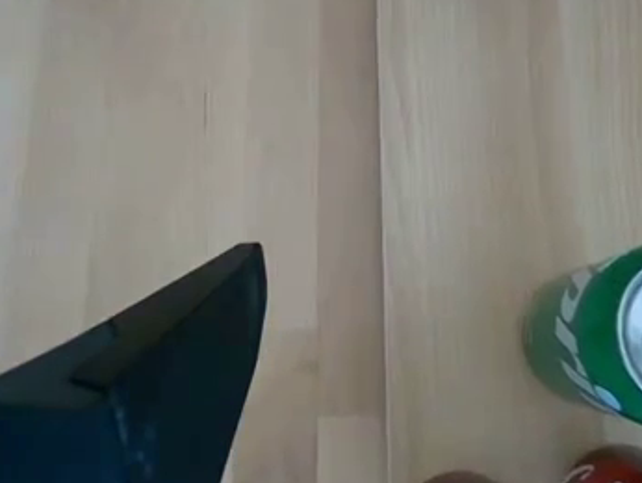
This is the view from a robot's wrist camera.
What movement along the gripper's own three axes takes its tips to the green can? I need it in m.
Right: 0.059 m, down: 0.076 m, forward: 0.078 m.
